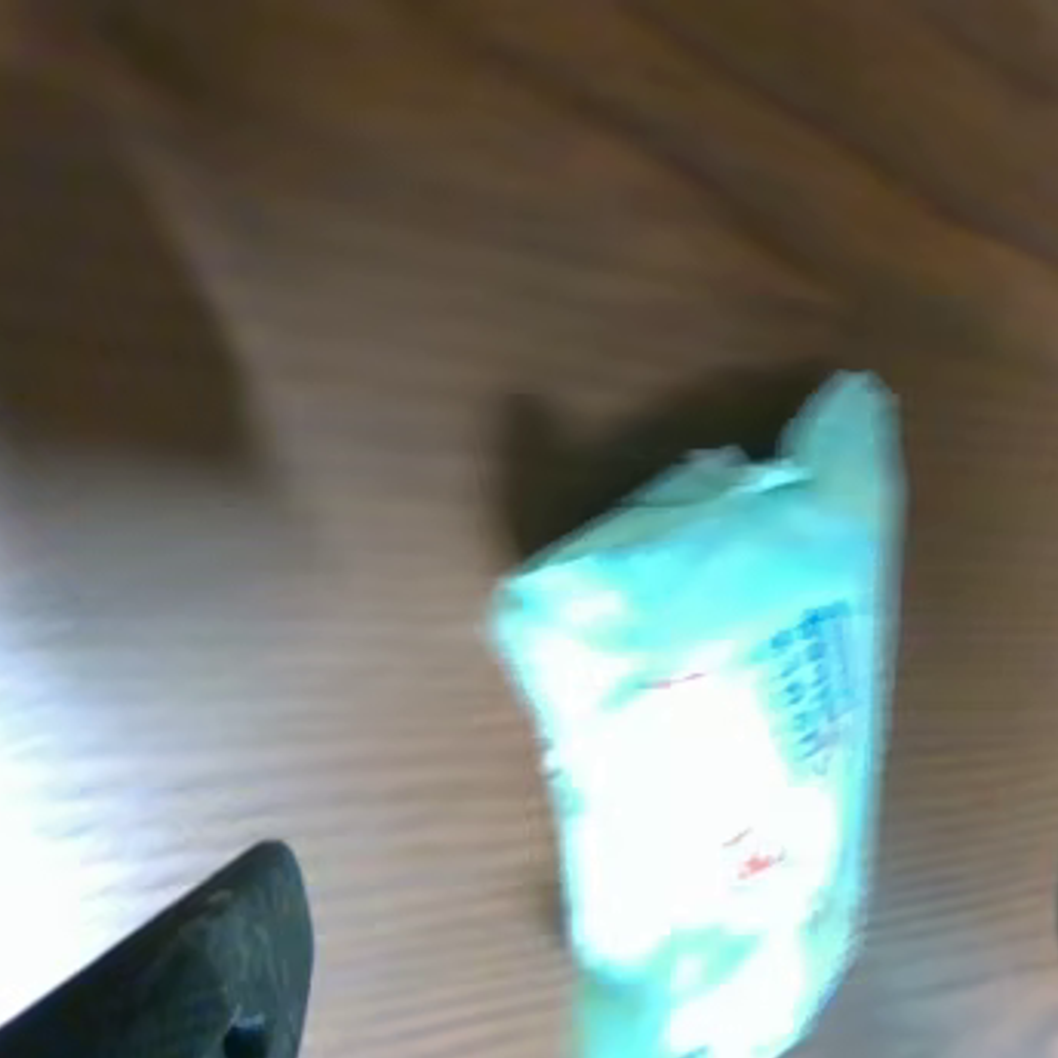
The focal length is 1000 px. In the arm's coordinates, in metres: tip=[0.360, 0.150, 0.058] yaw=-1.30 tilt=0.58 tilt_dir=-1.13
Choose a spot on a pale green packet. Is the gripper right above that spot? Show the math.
Pale green packet: pixel (693, 625)
Where the gripper would land: (418, 657)
Error right in the picture ≈ 0.030 m
Error up in the picture ≈ 0.009 m
Picture right, in the arm's axes = (cos(yaw), sin(yaw)) = (cos(-1.30), sin(-1.30)) = (0.267, -0.964)
Picture up, in the arm's axes = (-sin(yaw), cos(yaw)) = (0.964, 0.267)
Move = error right · picture right + error up · picture up = 0.030 · (0.267, -0.964) + 0.009 · (0.964, 0.267) = (0.017, -0.027) m
New position = tip + move = (0.360, 0.150) + (0.017, -0.027) = (0.377, 0.123) m
Distance to move = √(0.017² + (-0.027)²) = 0.032 m
Lined up (within 0.02 m)? 0.032 ≥ 0.02, so no
